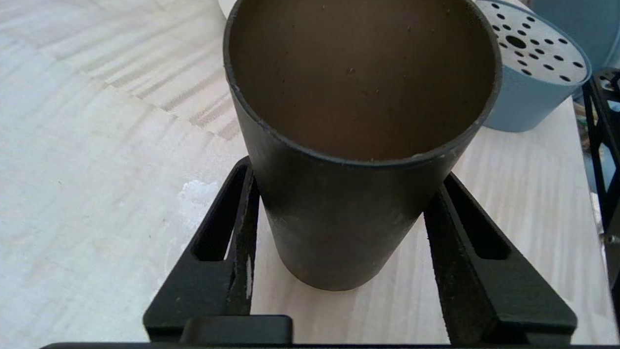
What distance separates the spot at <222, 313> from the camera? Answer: Around 8.6 cm.
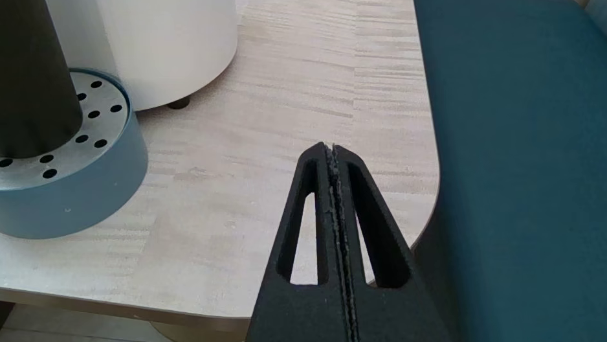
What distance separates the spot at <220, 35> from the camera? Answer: Around 34.8 cm.
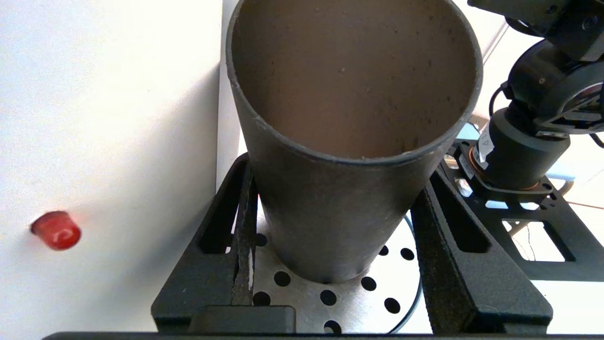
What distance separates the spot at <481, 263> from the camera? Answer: Around 10.0 cm.
